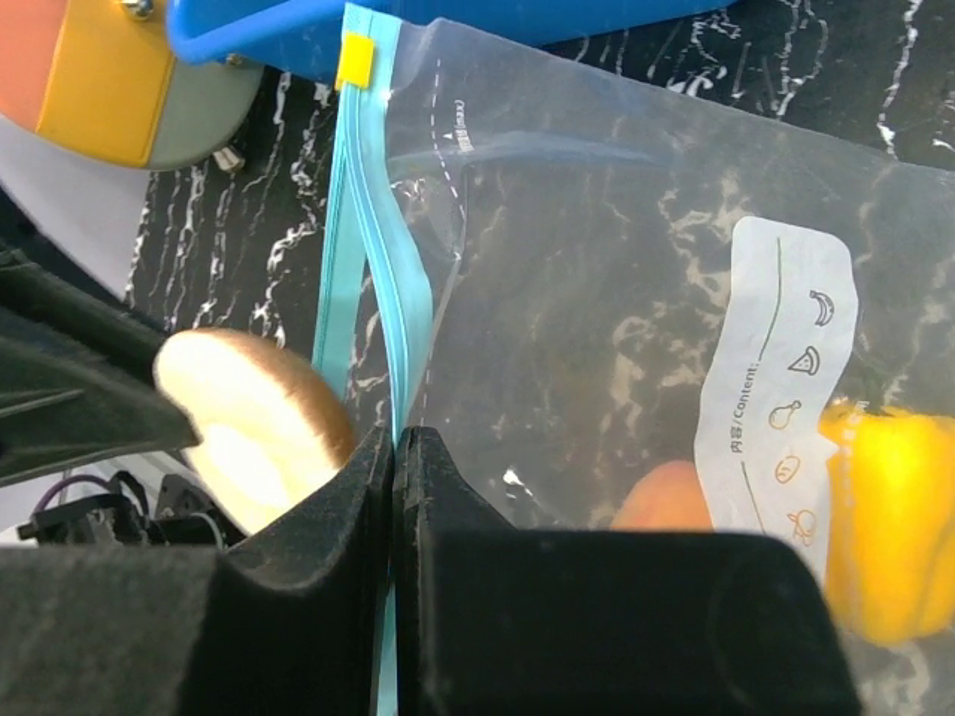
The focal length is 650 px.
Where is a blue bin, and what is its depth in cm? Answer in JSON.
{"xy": [281, 33], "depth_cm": 38.4}
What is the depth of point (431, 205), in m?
0.181
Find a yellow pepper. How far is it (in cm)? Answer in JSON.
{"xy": [913, 469], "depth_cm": 22.0}
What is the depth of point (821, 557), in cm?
23.3
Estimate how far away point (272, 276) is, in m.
0.551
